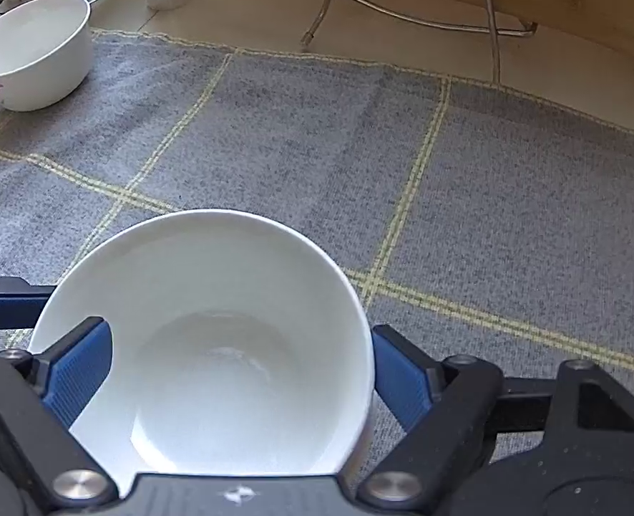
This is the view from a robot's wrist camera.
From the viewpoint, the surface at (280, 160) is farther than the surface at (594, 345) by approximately 2.9 in.
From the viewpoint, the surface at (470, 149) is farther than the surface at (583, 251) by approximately 1.7 in.
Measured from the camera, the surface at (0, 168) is 12.7 in away.
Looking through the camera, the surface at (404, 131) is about 12.4 in away.
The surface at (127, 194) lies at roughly 11.8 in from the camera.
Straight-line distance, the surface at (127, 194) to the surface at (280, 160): 3.7 in.
